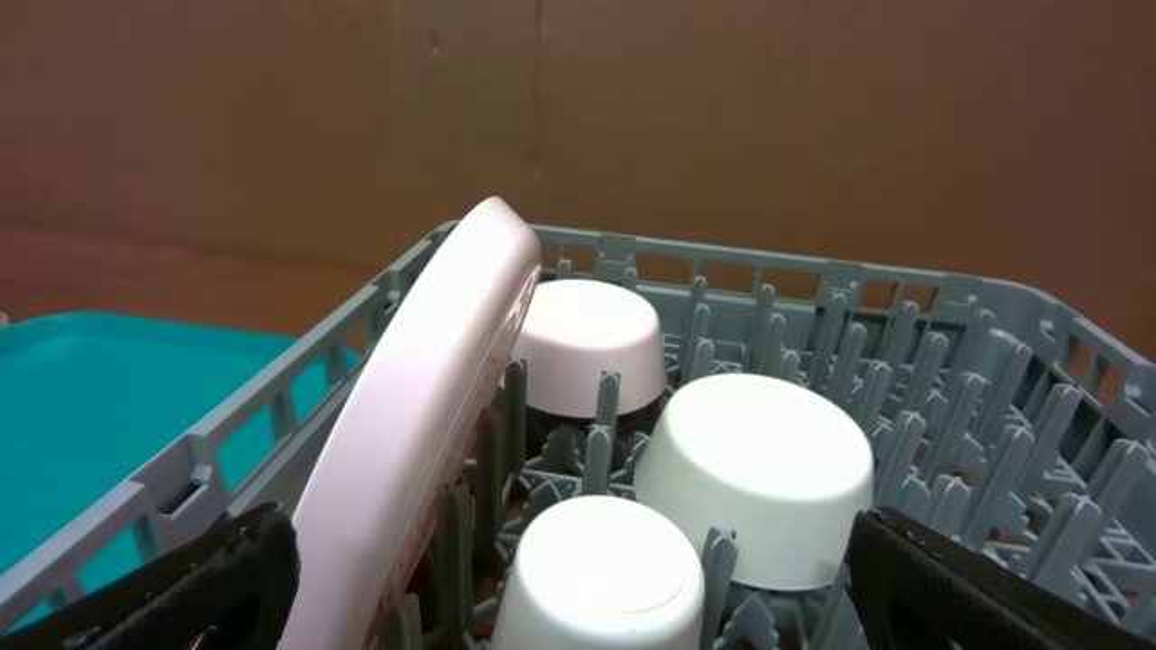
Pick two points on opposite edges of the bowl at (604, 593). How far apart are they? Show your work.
Actual size ≈ 5.6 cm
Edge pixels: (510, 573), (701, 573)
Size in pixels = 701 − 510 = 191 px
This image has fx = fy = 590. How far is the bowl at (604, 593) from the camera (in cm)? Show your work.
Distance = focal length × actual size / size in pixels = 590 × 5.6 / 191 = 17.3 cm
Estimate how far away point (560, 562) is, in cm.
16.8
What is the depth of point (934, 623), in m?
0.075
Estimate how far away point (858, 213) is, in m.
0.546
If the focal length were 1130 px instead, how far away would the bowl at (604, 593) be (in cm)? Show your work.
Distance = focal length × actual size / size in pixels = 1130 × 5.6 / 191 = 33.1 cm
